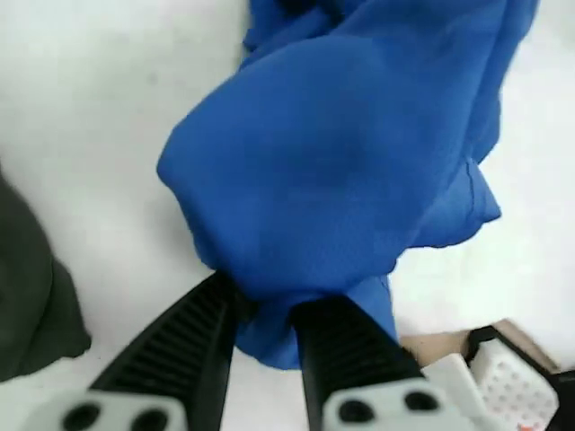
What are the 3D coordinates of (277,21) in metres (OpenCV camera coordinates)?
(-0.004, -0.090, 0.187)

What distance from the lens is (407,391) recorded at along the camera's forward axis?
0.248 ft

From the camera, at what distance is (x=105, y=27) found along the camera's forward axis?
0.194 m

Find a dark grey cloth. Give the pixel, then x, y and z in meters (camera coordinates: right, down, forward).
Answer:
[31,287], at (-0.137, 0.039, 0.219)

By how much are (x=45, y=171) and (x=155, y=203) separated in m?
0.061

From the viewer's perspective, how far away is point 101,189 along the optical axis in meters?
0.224

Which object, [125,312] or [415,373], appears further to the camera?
[125,312]

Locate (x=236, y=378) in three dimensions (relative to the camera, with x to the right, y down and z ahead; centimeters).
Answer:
(-3.3, 10.7, 26.7)

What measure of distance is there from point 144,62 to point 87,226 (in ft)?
0.321

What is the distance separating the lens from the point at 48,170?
0.221 m

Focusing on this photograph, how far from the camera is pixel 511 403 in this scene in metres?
0.245

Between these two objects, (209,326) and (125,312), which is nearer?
(209,326)

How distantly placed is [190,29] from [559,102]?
0.185m

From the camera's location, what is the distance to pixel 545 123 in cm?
20.6

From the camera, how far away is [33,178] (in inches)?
8.78

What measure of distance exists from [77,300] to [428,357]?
21.9 cm

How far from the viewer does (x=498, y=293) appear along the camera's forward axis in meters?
0.237

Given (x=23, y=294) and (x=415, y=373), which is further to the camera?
(x=23, y=294)

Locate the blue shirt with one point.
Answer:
(350, 153)
